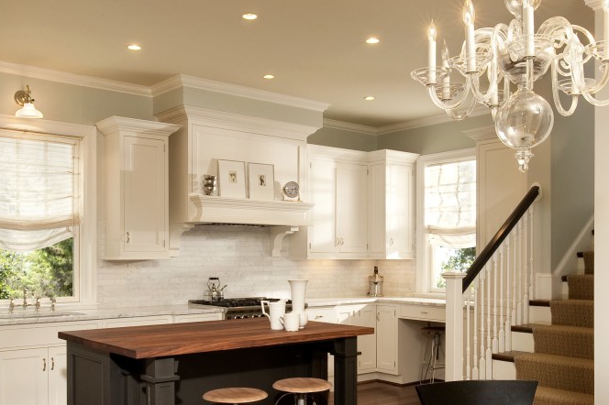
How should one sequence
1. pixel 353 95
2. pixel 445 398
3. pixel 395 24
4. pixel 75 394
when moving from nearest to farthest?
pixel 445 398, pixel 75 394, pixel 395 24, pixel 353 95

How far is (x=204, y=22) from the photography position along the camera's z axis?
4689 mm

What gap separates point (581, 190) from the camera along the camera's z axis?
5.95 metres

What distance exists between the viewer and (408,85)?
6440 millimetres

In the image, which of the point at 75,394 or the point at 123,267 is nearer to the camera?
the point at 75,394

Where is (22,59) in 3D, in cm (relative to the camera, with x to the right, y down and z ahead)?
(-224, -113, 553)

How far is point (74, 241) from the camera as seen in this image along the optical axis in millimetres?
5899

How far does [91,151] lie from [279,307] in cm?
281

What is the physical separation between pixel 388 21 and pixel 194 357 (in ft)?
8.34

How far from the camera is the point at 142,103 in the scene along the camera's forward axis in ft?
21.2

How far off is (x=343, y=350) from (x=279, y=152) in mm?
2883

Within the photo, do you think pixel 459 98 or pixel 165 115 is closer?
pixel 459 98

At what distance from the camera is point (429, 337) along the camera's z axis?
7377 mm

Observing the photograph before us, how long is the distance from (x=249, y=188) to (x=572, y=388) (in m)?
3.27

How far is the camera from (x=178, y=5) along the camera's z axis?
4.38 metres

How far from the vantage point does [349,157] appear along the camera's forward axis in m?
7.66

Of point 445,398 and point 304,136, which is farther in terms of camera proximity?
point 304,136

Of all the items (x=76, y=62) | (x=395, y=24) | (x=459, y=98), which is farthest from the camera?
(x=76, y=62)

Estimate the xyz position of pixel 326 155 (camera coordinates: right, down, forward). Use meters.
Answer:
(0.23, -0.50, 7.42)

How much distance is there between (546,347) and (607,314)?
1.18m

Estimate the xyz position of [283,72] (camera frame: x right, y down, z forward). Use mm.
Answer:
(-179, -1103, 5990)

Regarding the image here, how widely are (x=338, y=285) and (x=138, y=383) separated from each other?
447 cm

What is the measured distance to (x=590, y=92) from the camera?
221 centimetres
